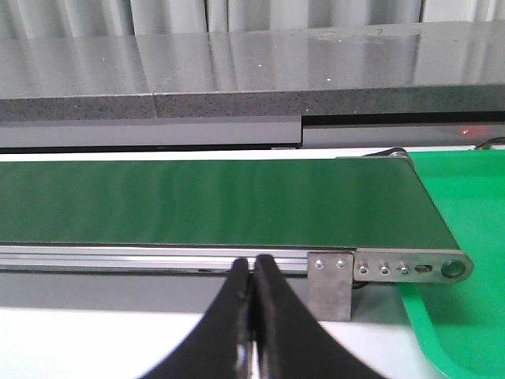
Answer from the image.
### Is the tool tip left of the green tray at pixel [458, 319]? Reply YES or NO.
YES

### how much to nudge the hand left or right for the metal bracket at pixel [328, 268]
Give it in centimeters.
5.6 cm right

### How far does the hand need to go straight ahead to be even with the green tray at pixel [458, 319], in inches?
5.7 in

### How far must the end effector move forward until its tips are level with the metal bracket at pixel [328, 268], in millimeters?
147 mm

